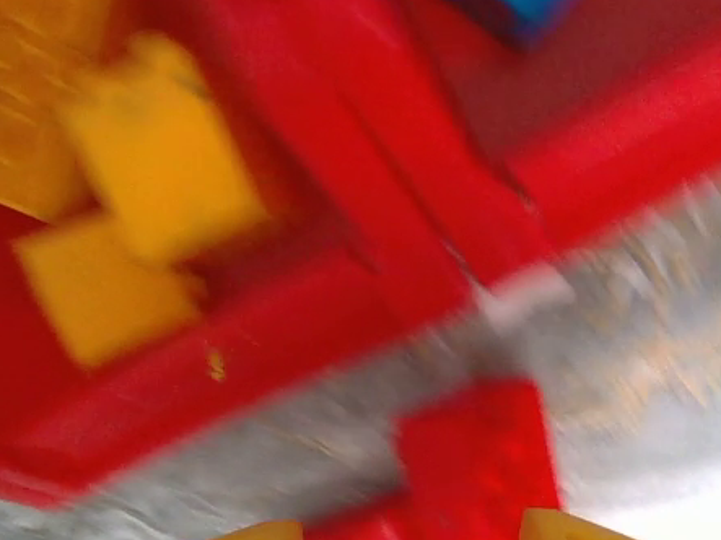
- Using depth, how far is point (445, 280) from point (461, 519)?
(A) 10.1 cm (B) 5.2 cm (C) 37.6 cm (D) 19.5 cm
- (B)
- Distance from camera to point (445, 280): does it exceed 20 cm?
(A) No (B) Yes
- (A)
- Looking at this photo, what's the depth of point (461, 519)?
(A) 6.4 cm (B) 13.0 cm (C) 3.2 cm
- (B)
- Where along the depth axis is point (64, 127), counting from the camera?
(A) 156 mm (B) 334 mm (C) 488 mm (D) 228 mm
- (A)
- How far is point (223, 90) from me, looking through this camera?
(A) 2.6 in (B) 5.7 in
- (B)
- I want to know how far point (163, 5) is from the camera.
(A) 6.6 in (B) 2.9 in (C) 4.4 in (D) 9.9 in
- (A)
